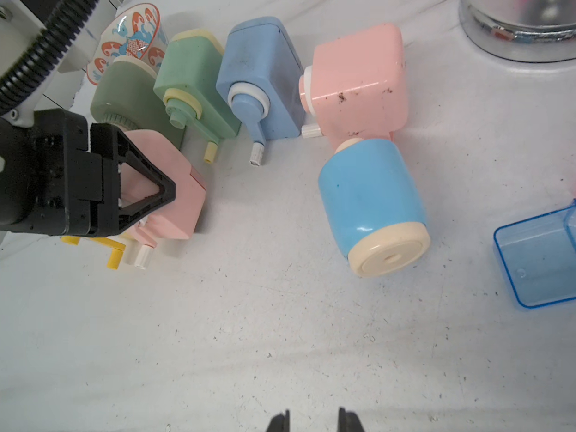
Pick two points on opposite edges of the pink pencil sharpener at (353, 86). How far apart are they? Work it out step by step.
Actual size ~ 7.6 cm
Opposite edges: (300, 92), (405, 81)
Size in pixels = sqrt((405 - 300)**2 + (92 - 81)**2) = 106 px
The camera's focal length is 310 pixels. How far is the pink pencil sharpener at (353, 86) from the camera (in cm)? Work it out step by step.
Depth = focal length * actual size / size in pixels = 310 * 7.6 / 106 = 22.2 cm
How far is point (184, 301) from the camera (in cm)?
30.4
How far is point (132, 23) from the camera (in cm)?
41.7
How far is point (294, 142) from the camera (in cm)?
31.6
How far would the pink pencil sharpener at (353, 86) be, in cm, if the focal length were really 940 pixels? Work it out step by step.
Depth = focal length * actual size / size in pixels = 940 * 7.6 / 106 = 67.4 cm
